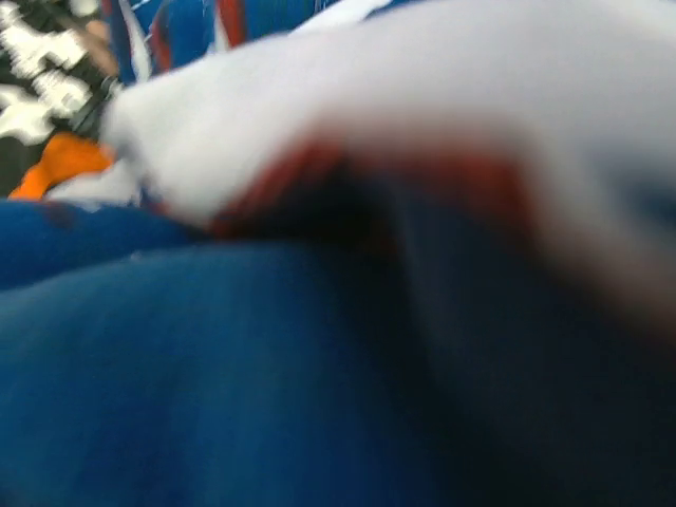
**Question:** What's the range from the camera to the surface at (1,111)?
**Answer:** roughly 17.5 centimetres

